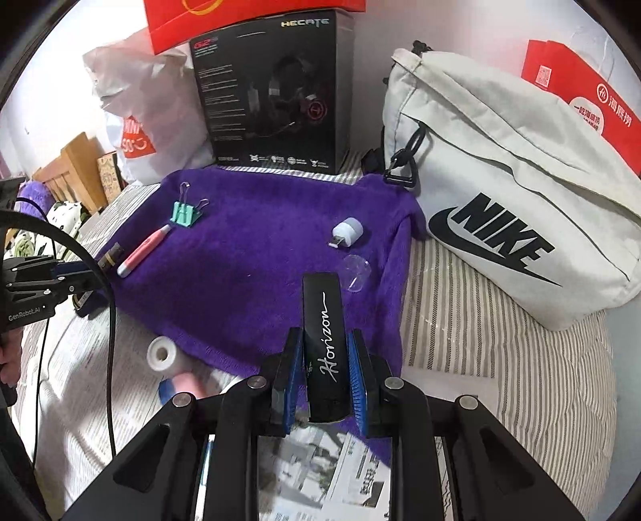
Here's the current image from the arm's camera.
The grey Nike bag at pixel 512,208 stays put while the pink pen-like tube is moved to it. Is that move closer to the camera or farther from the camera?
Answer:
closer
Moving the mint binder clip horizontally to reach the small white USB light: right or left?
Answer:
right
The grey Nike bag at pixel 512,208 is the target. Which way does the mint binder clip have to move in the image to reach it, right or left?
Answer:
right
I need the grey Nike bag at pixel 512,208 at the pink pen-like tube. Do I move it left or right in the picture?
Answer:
left
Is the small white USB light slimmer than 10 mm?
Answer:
no
